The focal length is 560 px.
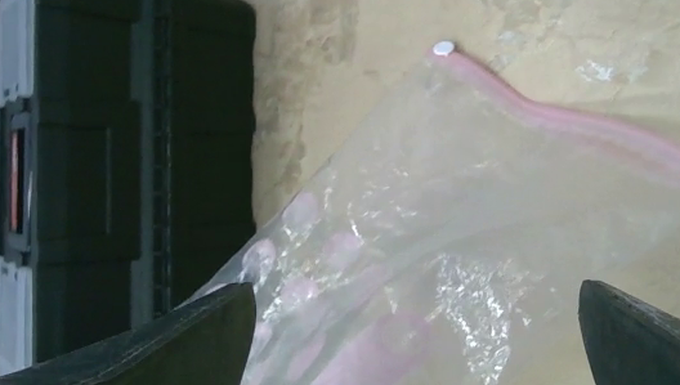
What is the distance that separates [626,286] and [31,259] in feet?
1.560

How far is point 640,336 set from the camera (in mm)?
98

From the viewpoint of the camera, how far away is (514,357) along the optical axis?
0.374m

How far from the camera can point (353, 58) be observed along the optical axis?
50.2cm

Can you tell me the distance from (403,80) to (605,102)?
6.95 inches

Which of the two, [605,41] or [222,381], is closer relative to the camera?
[222,381]

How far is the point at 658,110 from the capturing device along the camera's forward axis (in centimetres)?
29.6

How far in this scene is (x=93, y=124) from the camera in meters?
0.522

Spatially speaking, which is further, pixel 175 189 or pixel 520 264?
pixel 175 189

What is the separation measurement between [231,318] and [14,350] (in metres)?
0.505

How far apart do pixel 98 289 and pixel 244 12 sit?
0.310m

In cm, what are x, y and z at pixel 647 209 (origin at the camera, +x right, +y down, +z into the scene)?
(17.8, 1.0, 30.4)

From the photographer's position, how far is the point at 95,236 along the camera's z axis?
528mm

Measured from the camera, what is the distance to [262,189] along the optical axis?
62.6cm

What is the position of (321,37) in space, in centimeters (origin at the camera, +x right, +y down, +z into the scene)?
(-1.7, -14.9, 53.7)

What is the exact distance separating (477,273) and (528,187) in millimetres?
70

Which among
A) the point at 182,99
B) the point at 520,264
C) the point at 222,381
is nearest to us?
the point at 222,381

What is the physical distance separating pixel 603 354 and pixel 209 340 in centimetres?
8.5

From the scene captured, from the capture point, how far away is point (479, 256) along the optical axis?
384 mm

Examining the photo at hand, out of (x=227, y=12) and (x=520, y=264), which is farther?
(x=227, y=12)

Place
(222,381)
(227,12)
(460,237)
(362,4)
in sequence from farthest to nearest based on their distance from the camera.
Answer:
(227,12) → (362,4) → (460,237) → (222,381)

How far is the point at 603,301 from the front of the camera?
0.119 metres

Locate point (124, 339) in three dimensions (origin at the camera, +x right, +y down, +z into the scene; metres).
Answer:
(-0.037, 0.025, 0.104)
